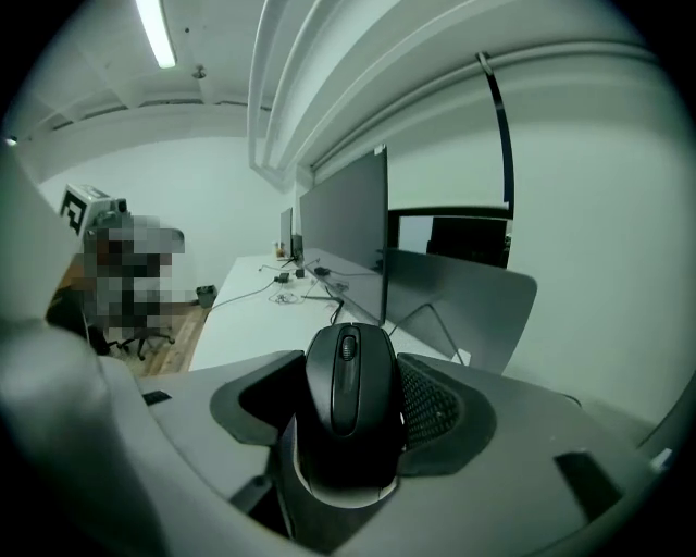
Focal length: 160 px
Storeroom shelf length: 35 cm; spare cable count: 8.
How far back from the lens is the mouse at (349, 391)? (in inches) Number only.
3.0
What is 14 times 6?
84
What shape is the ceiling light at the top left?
It is a long, narrow strip.
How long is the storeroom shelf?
The storeroom shelf is 35 cm long.
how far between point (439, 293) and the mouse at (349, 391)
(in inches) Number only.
13.7
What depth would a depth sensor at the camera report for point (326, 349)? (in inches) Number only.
3.5
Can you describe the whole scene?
A gripper holds a black computer mouse in front of a long white desk with monitors and loose cables. The room has white walls, pipes overhead and a bright ceiling light. On the left there is a pixelated area near an office chair on a wooden floor.
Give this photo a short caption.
Gripper holding a computer mouse in an office
